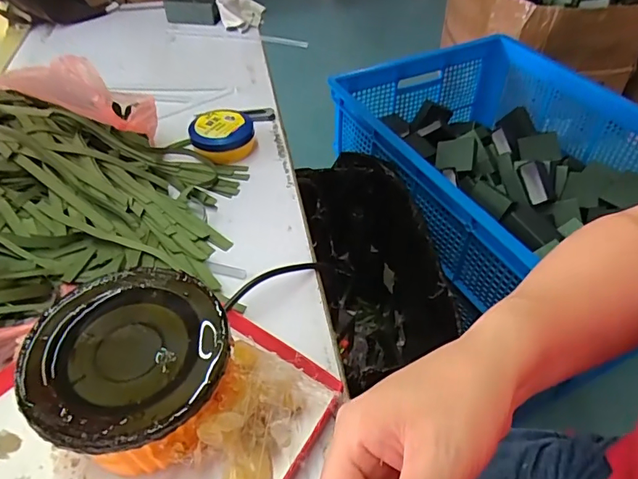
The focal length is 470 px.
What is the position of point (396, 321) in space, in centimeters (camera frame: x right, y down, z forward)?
(17.2, 18.3, 104.2)

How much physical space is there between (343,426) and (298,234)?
0.836ft

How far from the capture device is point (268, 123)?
0.585m

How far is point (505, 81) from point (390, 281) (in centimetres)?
71.6

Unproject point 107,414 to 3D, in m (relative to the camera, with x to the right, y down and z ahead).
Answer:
(-0.112, 0.093, 0.249)

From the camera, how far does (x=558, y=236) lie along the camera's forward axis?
877mm

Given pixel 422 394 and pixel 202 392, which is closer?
pixel 422 394

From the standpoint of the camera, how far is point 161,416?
24.5 cm

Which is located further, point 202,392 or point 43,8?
point 43,8

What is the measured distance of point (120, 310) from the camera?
0.975ft

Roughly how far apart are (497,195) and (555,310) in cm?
81.9

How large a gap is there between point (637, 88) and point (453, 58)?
0.835 meters

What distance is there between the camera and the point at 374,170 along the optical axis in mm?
985

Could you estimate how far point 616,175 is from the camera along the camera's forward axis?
1.050m

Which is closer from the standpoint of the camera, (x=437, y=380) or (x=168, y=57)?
(x=437, y=380)

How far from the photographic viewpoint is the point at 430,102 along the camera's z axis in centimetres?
132.2

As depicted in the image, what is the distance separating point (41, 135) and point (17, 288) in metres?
0.182

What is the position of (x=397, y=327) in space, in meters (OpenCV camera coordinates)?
(0.173, 0.194, 1.032)

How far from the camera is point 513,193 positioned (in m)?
1.018

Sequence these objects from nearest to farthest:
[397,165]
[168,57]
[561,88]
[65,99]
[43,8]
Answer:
[65,99] < [168,57] < [43,8] < [397,165] < [561,88]

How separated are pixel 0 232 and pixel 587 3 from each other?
6.115ft

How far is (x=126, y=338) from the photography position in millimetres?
285

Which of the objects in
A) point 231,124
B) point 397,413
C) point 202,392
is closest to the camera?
point 397,413
